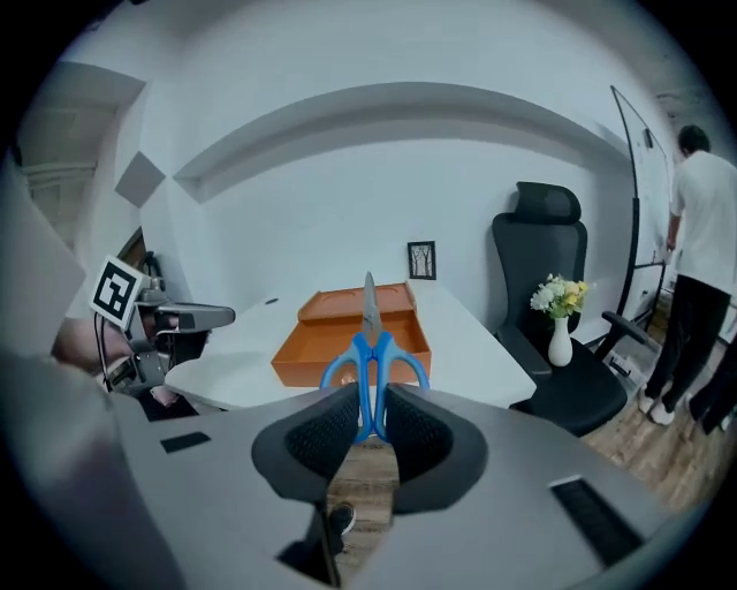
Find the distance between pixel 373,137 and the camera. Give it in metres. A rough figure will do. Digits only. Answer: 0.58
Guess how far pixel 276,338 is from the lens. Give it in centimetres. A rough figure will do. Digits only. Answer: 43
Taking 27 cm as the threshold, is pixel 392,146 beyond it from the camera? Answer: Yes
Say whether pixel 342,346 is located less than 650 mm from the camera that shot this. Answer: Yes
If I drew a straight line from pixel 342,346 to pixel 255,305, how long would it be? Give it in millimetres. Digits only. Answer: 612
